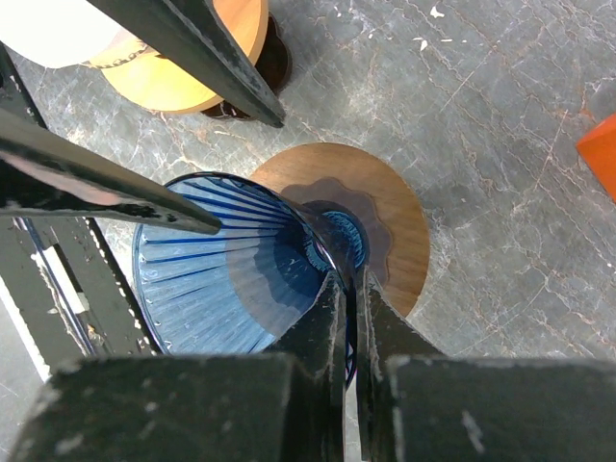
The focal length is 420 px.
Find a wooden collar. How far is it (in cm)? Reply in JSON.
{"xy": [390, 226], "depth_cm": 18.6}
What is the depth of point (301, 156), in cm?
19.3
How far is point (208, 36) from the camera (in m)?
0.092
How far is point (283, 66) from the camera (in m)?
0.336
